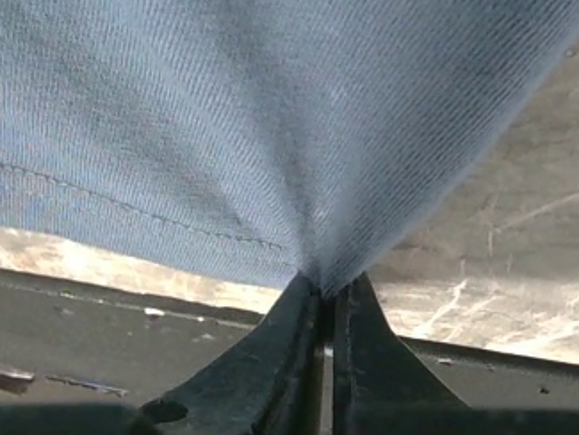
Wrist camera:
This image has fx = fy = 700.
From where this photo was taken, how far away is the cloth at (220, 6)?
(A) 0.09 m (B) 0.17 m
Answer: (A) 0.09 m
Check if the spot at pixel (255, 70) is closer to camera than the spot at pixel (184, 248).
(A) Yes (B) No
Answer: (A) Yes
The spot at pixel (310, 377) to the cloth at (220, 6), how far?
(A) 0.03 m (B) 0.09 m (C) 0.05 m
Answer: (C) 0.05 m
Depth estimate for the spot at pixel (88, 311), please.
(A) 0.88 m (B) 0.21 m (C) 0.10 m (D) 0.43 m
Answer: (B) 0.21 m
Who is nearer to the camera, the spot at pixel (310, 377) or the spot at pixel (394, 182)?
(A) the spot at pixel (394, 182) (B) the spot at pixel (310, 377)
Answer: (B) the spot at pixel (310, 377)
what depth is the spot at pixel (405, 75) at
(A) 0.10 m (B) 0.02 m (C) 0.05 m (D) 0.19 m
Answer: (A) 0.10 m
